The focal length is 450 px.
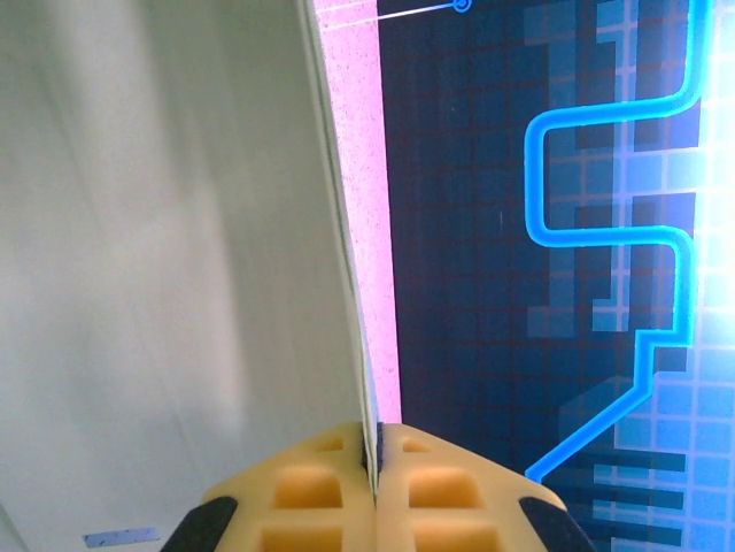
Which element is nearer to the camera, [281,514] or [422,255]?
[281,514]

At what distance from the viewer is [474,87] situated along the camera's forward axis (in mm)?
447

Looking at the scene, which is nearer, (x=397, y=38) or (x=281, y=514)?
(x=281, y=514)

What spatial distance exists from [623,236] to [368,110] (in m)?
0.28

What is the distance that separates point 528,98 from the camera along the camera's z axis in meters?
0.44

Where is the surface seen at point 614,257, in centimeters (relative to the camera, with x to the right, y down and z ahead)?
(24.3, -2.3, 44.1)

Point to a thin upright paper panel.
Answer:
(185, 254)

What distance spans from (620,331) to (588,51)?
0.895ft

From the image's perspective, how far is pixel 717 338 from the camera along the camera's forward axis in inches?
16.90

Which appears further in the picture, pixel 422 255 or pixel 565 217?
pixel 422 255

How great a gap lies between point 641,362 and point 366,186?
32.8 centimetres

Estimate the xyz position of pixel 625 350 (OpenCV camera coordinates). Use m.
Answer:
(0.261, 0.071, 0.454)

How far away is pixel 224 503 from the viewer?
0.06m

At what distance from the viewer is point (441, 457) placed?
0.243 ft

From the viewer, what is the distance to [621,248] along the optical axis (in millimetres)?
438

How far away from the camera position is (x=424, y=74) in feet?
1.50

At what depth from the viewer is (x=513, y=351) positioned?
1.592ft

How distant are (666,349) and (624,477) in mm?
149
